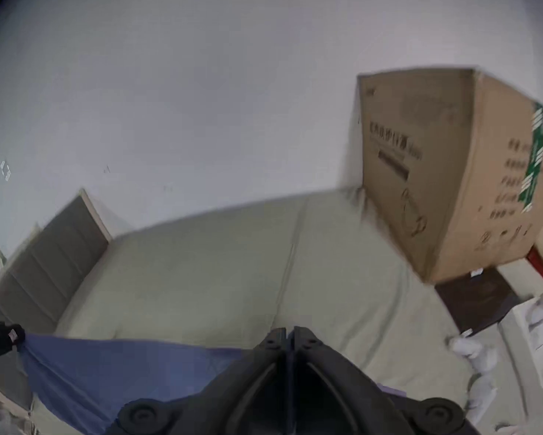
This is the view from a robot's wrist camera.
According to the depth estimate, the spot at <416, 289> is 41.5cm from the camera.
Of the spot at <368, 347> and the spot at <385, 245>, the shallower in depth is the spot at <368, 347>.
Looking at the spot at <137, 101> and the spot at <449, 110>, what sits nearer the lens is the spot at <449, 110>.
